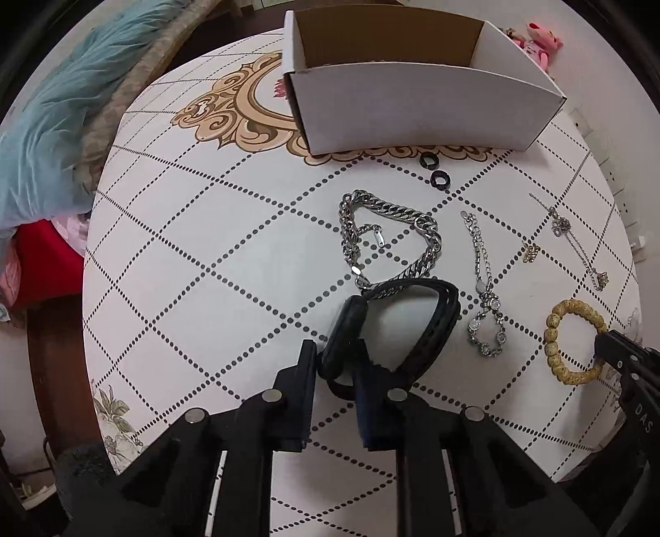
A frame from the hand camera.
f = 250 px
- farther of the round table at pixel (206,247) and the open white cardboard box at pixel (412,98): the round table
- viewer distance to the black wristband watch at pixel (437,326): 11.6 cm
- viewer distance to the surface at (330,107): 11.5 cm
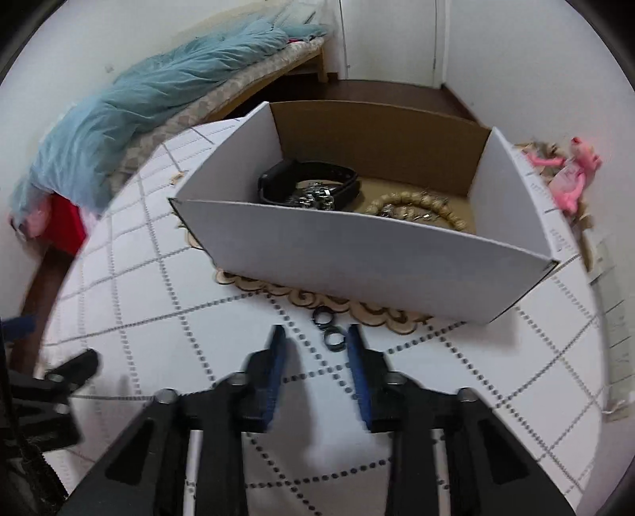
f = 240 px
- farther of the white cardboard box at pixel (381,254) and the surface at (334,83): the surface at (334,83)
- viewer distance to the patterned tablecloth at pixel (159,302): 15.6 cm
- viewer distance to the surface at (147,356): 13.3 cm
